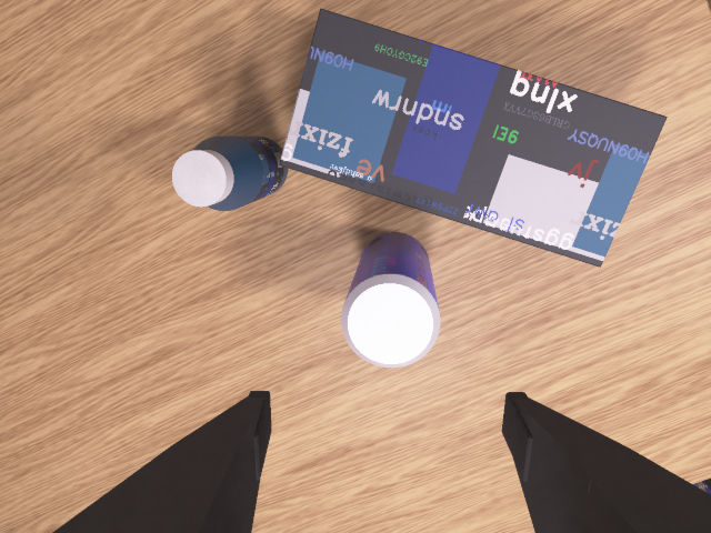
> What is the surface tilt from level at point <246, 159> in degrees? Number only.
69
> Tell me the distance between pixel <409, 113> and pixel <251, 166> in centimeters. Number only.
9.7
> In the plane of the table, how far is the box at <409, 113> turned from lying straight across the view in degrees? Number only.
17
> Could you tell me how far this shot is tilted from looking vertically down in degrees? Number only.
15
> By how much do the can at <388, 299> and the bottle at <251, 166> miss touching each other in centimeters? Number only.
7.8
